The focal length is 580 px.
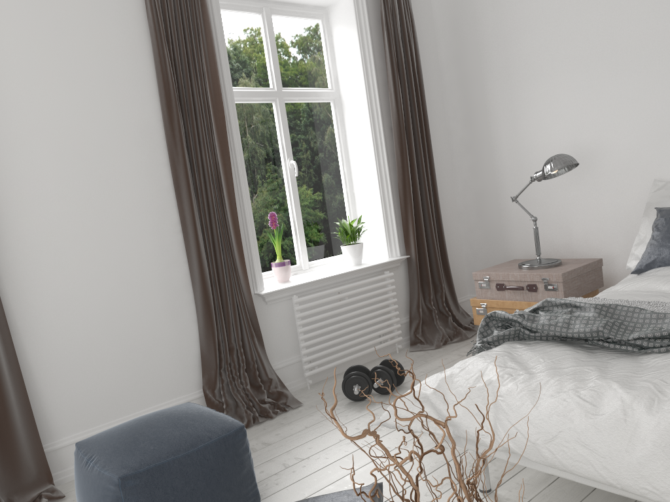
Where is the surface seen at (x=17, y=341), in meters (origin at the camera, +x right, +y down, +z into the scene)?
(-1.50, 0.43, 2.73)

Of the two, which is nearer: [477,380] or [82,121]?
[477,380]

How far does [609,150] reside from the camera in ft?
12.4

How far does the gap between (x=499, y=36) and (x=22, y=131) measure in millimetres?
3239

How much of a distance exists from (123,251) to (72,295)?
340 mm

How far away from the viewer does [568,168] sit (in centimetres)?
362

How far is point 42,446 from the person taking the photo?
272 cm

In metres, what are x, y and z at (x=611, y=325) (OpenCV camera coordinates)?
(1.00, 0.27, 2.09)

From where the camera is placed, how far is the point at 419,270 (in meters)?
4.39

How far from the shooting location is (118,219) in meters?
3.04

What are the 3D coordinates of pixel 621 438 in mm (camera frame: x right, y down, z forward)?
(796, 523, 1613)

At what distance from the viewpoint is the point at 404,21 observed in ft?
14.1

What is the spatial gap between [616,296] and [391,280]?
1716mm

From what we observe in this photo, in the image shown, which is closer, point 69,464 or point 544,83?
point 69,464

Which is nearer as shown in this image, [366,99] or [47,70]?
[47,70]

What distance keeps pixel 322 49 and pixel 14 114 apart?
7.71 ft

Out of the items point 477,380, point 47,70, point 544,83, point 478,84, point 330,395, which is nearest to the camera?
point 477,380

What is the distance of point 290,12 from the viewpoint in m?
4.19

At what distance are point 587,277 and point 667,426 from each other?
87.1 inches

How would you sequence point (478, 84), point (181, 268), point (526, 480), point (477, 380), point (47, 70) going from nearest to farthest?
point (477, 380), point (526, 480), point (47, 70), point (181, 268), point (478, 84)

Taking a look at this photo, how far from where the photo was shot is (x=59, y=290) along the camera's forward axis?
285 cm

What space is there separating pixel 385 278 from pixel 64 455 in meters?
2.27

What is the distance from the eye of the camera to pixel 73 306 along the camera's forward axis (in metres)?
2.89
